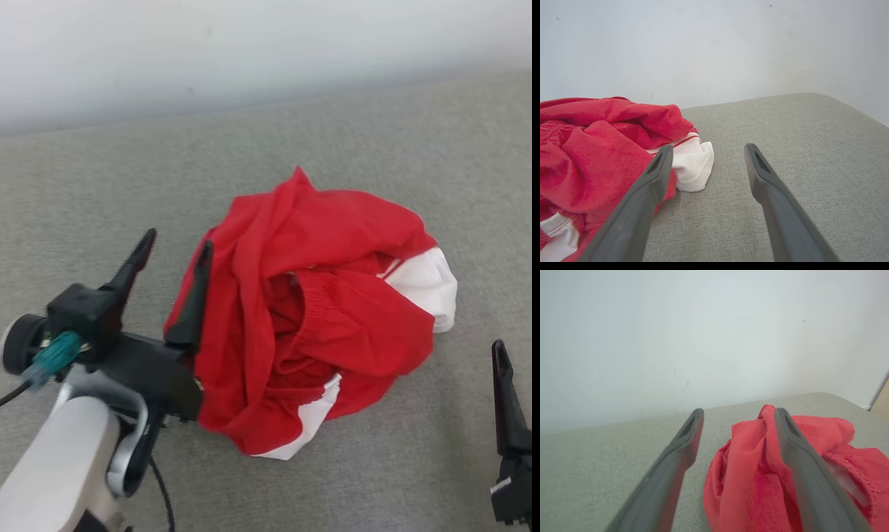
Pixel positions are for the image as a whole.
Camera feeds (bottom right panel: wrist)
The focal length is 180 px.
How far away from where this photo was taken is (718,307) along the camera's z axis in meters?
0.417

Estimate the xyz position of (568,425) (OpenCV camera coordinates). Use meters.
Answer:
(-0.328, 0.054, 0.429)

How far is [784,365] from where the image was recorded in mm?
576

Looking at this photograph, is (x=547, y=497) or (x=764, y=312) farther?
(x=764, y=312)

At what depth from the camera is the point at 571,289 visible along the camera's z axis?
31.9 centimetres

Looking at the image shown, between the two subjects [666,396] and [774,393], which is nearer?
[666,396]

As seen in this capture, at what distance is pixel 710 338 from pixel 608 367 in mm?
239

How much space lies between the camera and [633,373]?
1.392 feet

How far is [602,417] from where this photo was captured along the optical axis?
448mm

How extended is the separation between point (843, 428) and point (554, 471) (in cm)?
33.7

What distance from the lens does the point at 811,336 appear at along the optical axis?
56.1cm

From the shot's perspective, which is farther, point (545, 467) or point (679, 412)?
point (679, 412)

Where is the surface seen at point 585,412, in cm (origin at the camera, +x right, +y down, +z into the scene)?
(-29.2, 2.7, 42.9)

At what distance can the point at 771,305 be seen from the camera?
46.0 centimetres

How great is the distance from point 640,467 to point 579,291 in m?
0.329

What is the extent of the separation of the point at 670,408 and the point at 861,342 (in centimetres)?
82.3

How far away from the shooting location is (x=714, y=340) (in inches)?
17.83
